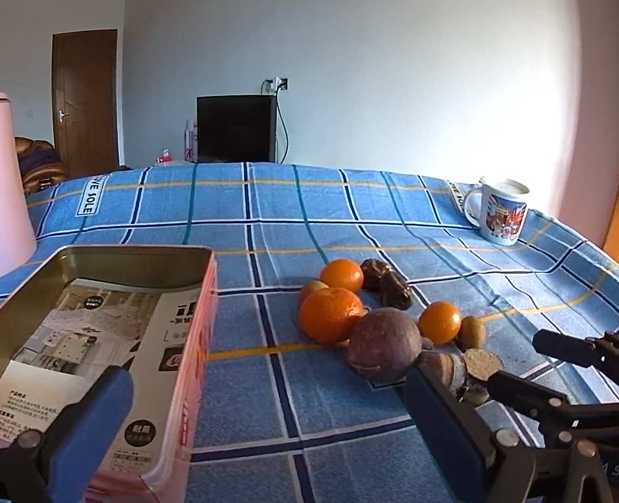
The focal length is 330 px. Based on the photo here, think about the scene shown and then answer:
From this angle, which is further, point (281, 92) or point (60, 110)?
point (60, 110)

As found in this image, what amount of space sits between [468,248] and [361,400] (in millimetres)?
343

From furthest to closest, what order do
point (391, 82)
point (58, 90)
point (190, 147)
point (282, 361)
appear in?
point (58, 90) > point (190, 147) > point (391, 82) > point (282, 361)

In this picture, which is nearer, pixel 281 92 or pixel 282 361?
pixel 282 361

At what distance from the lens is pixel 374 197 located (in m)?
0.510

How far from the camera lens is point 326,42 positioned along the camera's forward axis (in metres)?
1.421

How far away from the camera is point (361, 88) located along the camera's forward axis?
54.74 inches

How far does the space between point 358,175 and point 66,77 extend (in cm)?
432.4

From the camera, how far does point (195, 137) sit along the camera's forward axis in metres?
2.229

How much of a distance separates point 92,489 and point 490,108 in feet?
4.570

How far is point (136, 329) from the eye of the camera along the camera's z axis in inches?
8.63

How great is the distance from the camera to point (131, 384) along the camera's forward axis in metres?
0.093

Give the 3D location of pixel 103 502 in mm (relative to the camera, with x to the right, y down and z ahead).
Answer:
(-86, 109, 90)

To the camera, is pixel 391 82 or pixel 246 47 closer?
pixel 391 82

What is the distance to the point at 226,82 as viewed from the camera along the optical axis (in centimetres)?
200.8

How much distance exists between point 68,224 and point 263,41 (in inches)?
71.28

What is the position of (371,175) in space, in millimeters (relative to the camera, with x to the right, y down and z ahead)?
(107, -128, 539)

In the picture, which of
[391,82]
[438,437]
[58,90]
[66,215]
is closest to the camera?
[438,437]

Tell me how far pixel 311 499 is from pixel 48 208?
50.4 centimetres

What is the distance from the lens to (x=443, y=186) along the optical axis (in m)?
0.571

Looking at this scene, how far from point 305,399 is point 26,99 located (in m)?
4.440

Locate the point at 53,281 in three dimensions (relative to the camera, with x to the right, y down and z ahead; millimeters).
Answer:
(-222, 22, 222)

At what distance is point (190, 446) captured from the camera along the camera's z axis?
5.39 inches
